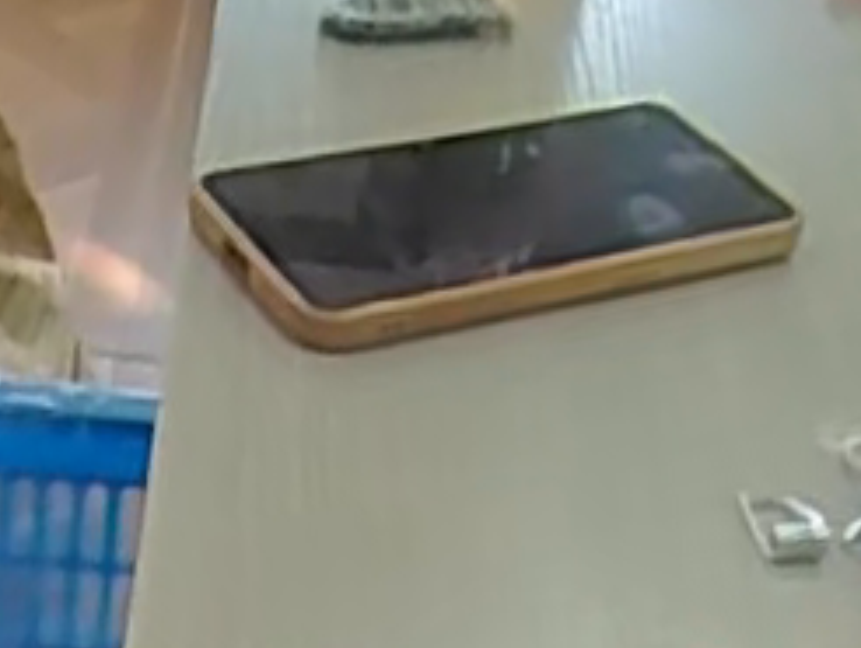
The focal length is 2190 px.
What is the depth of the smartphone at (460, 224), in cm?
58.0
